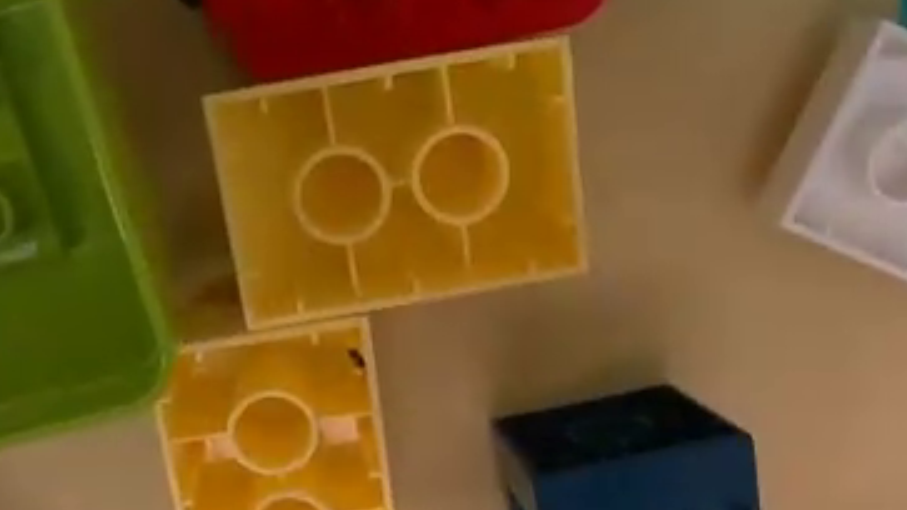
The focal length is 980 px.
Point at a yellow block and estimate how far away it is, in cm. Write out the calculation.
Position in the image: (413, 181)
Edge pixels: (227, 213), (575, 153)
Size in pixels = √((575 - 227)² + (213 - 153)²) = 353 px
True size ≈ 4.7 cm
Depth = focal length · true size / size in pixels = 980 · 4.7 / 353 = 13.0 cm
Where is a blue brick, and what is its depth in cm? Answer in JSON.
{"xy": [633, 488], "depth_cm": 13.8}
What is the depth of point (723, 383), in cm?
16.7
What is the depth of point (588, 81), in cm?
15.0
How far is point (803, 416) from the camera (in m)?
0.17
